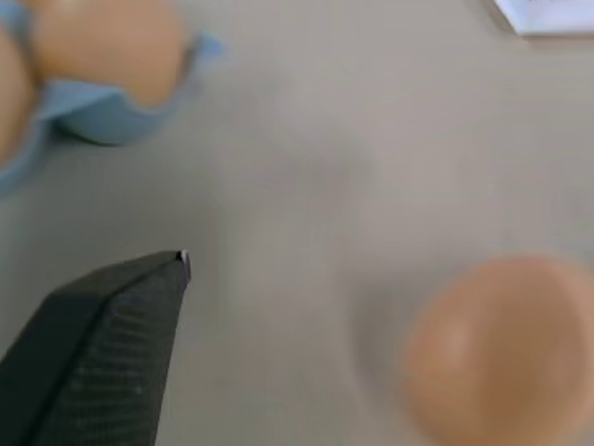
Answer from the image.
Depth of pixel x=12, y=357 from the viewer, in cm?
6.8 centimeters

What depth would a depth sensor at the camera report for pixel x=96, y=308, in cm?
7.5 centimeters

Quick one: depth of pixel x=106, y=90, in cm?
18.3 centimeters

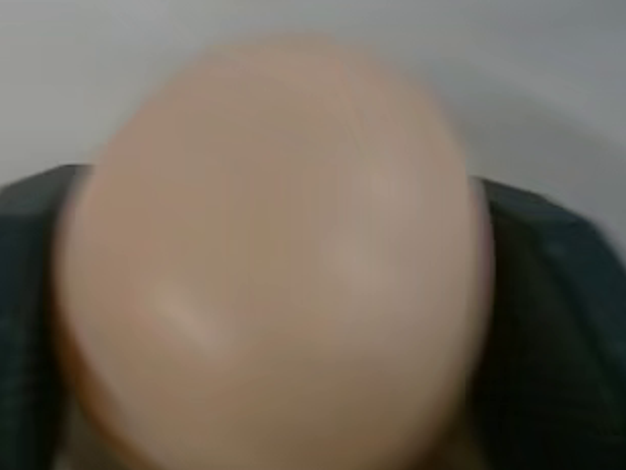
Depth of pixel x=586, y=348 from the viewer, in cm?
6.9 centimeters

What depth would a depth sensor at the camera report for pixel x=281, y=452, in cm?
7.0 centimeters

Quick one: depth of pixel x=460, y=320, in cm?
7.7 centimeters

